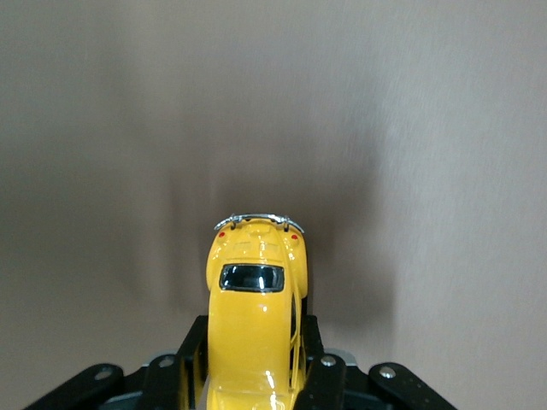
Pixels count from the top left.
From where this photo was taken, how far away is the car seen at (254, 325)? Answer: 12.6 cm
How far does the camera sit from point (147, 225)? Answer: 16.9 cm
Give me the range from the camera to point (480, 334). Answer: 15.1 cm
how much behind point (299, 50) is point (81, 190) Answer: 2.5 cm
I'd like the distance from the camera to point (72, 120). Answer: 16.8 cm
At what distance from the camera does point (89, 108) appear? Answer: 16.5 cm
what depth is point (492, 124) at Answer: 13.9 cm
